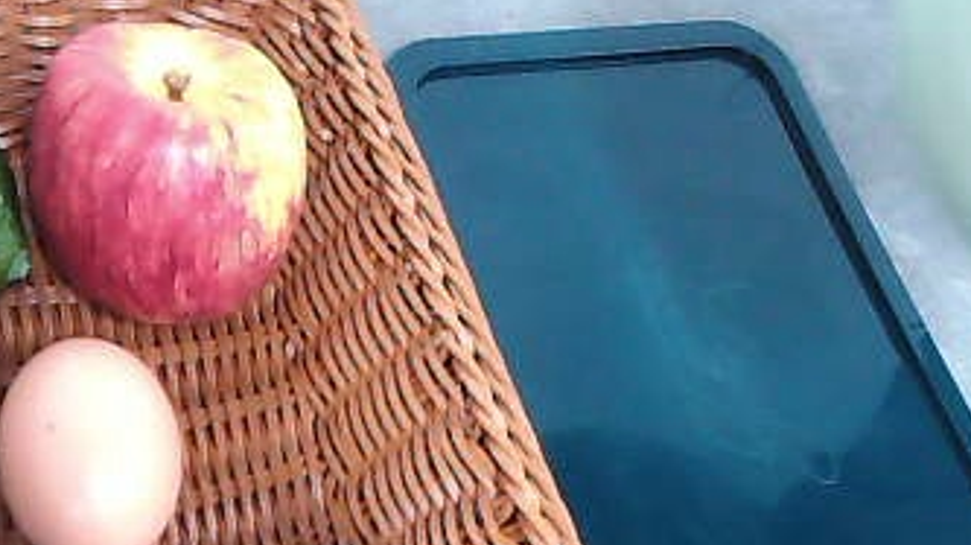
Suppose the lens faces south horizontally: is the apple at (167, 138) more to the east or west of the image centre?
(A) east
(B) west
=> A
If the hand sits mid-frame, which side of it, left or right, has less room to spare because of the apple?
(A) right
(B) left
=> B
